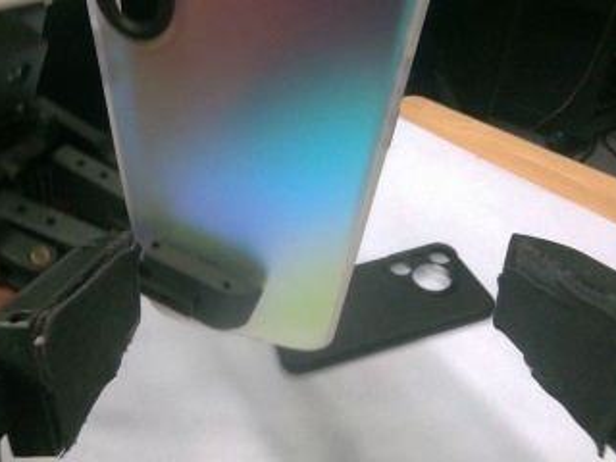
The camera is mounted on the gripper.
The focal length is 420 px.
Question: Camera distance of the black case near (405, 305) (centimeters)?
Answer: 31.9 cm

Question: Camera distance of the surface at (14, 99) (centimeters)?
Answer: 14.0 cm

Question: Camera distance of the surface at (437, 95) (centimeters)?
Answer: 154.0 cm

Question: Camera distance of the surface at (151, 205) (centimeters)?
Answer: 13.0 cm

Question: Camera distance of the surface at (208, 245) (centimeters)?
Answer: 13.6 cm

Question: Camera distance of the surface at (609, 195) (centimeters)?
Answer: 44.7 cm

